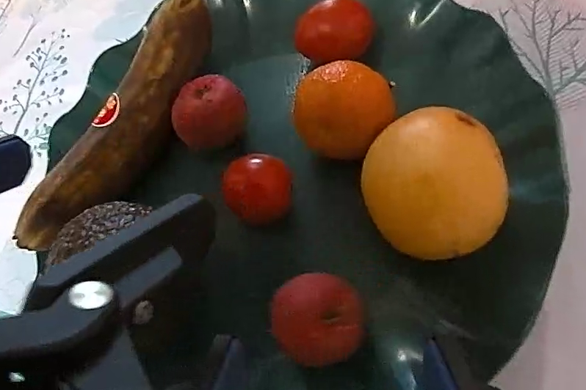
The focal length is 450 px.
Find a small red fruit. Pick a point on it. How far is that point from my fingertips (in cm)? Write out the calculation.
Where the fingertips would meet: pixel (336, 352), depth ≈ 12.9 cm
Small red fruit: pixel (318, 319), depth ≈ 14.3 cm
Ahead = object depth − fingertip depth = 14.3 − 12.9 = 1.4 cm
Right of the fingertips ≈ -0.6 cm
Down from the fingertips ≈ -0.7 cm
Distance = √(ahead² + right² + down²) = √(1.4² + (-0.6)² + (-0.7)²) = 1.7 cm
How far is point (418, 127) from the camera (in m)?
0.14
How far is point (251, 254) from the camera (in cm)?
18.3
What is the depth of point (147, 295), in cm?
8.0
